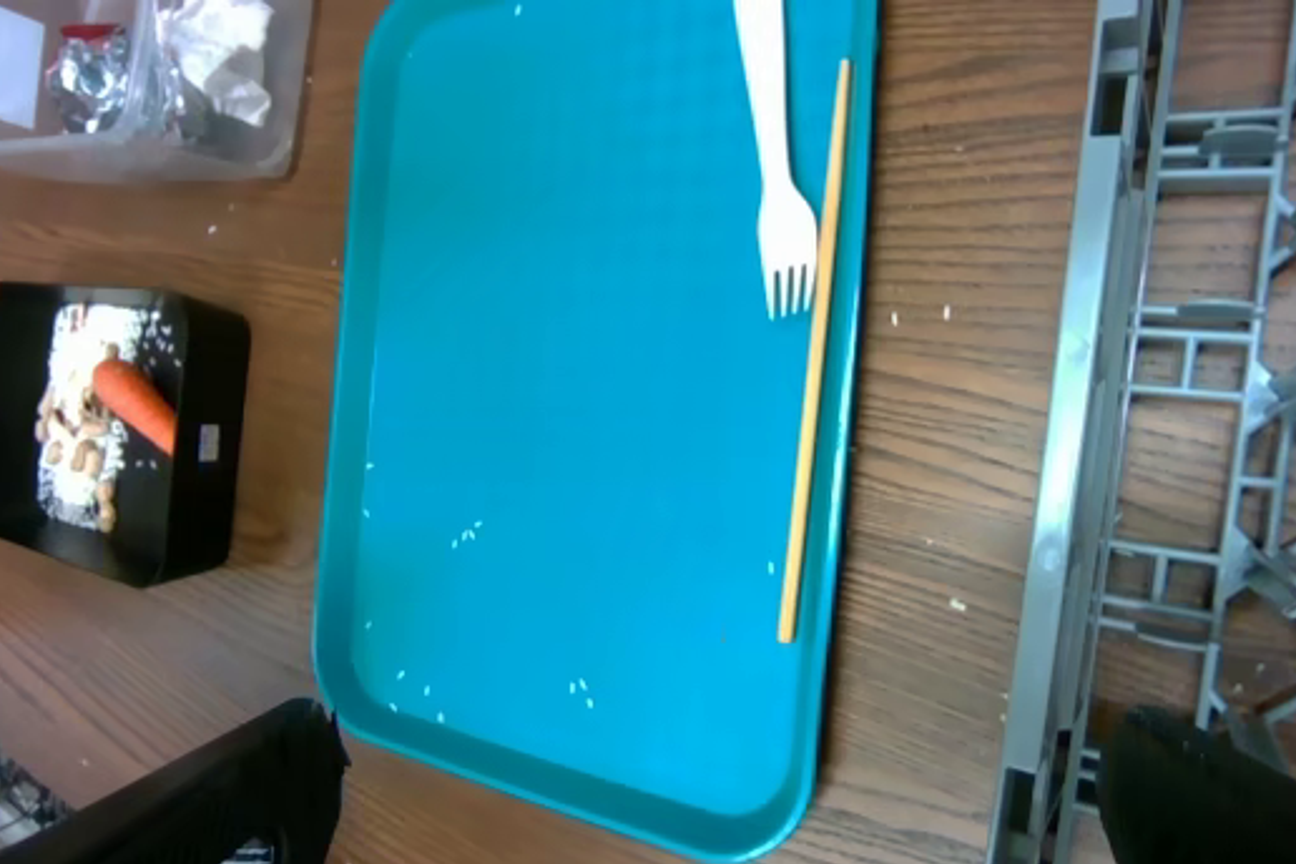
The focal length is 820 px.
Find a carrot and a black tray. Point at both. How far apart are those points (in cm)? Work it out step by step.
Carrot: pixel (134, 403), depth ≈ 53.8 cm
Black tray: pixel (23, 478), depth ≈ 63.7 cm
Difference in the image plane ≈ 16.8 cm
Depth difference = 63.7 − 53.8 = 9.9 cm
Straight-line distance = √(difference in the image plane² + depth difference²) = √(16.8² + 9.9²) = 19.5 cm
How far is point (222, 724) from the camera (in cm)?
52.2
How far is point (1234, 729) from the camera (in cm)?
24.8
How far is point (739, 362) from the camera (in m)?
0.354
